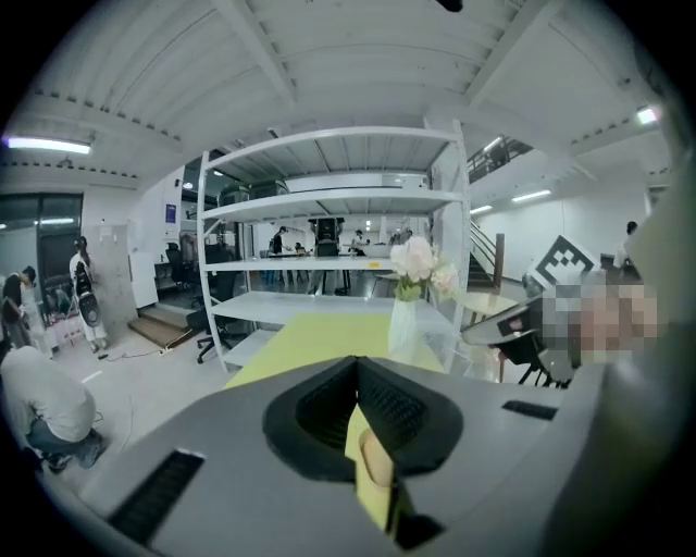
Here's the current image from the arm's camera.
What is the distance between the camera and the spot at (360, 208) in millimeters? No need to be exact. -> ~1306 mm
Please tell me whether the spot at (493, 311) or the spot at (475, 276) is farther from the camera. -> the spot at (475, 276)
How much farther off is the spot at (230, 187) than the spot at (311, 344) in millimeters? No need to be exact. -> ~491 mm
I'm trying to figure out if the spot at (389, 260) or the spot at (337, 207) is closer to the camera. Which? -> the spot at (389, 260)
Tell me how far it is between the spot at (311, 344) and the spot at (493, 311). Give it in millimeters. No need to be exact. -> ~1141 mm
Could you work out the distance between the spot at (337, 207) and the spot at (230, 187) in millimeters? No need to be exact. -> ~925 mm
